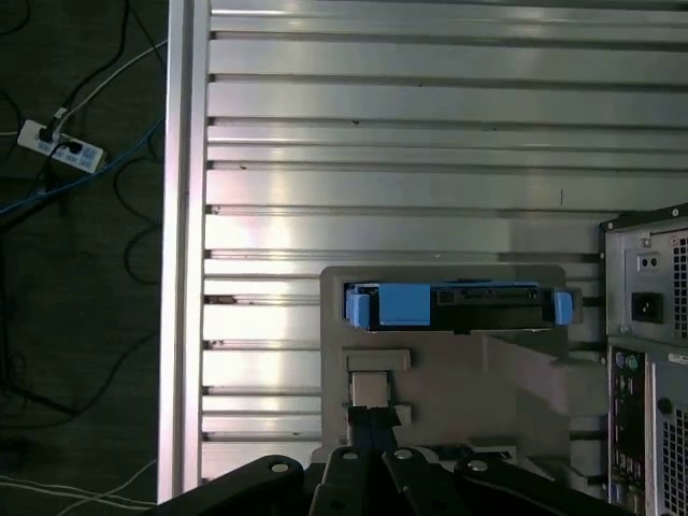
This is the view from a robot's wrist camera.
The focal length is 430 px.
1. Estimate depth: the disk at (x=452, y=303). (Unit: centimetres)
22.4 cm
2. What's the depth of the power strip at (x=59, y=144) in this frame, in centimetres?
118.0 cm
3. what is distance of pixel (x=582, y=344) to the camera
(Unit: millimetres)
382 mm
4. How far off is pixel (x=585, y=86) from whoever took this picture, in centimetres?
39.3 cm
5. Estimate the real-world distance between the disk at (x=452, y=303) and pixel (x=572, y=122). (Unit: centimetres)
27.3 cm
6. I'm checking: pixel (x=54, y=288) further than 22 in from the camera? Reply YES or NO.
YES
